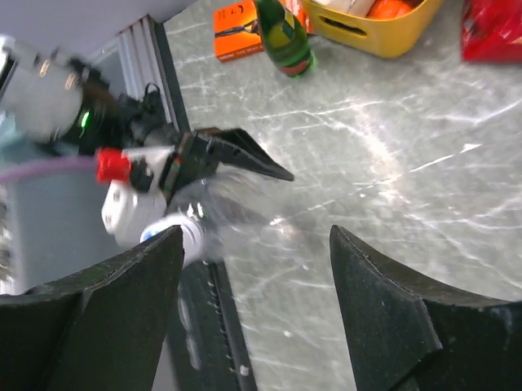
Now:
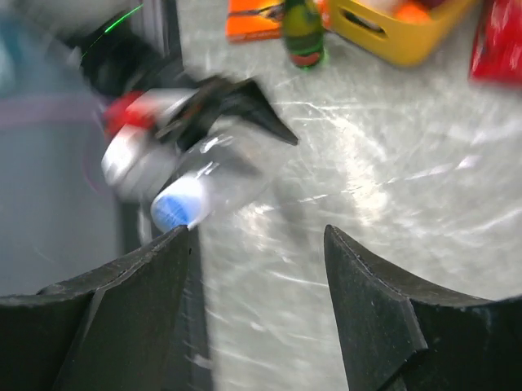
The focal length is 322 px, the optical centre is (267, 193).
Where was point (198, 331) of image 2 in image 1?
[236, 344]
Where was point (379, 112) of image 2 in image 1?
[375, 108]
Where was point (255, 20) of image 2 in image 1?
[241, 37]
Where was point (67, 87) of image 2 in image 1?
hidden
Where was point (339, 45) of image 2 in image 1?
[326, 46]
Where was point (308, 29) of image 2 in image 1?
[290, 39]
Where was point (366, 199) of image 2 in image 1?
[374, 197]
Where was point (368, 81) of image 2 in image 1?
[359, 78]
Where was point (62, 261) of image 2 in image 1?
hidden
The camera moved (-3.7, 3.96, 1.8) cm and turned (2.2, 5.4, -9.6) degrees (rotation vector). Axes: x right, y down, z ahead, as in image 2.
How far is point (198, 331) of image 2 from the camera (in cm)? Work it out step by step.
Match in image 1: (236, 344)
Lens distortion: small
Corrected for the turn = (236, 344) rotated by (-2.2, -5.4, 9.6) degrees = (177, 352)
Disparity in x = 177 - 198 = -21 px
Pixels from centre = 177 - 267 = -90 px
Depth = (focal length * move right - pixels from centre * move ahead) / disparity = (322 * (-3.7) - (-90) * 1.8) / (-21) = (-1191.4 - (-162)) / (-21) = -1029.4 / (-21) = 49.0 cm
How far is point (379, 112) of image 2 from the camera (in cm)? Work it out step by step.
Match in image 1: (375, 108)
Lens distortion: small
Corrected for the turn = (375, 108) rotated by (-2.2, -5.4, 9.6) degrees = (353, 139)
Disparity in y = 139 - 112 = 27 px
Pixels from centre = 139 - 193 = -54 px
Depth = (focal length * move down - pixels from centre * move ahead) / disparity = (322 * 3.96 - (-54) * 1.8) / 27 = (1275.12 - (-97.2)) / 27 = 1372.32 / 27 = 50.8 cm
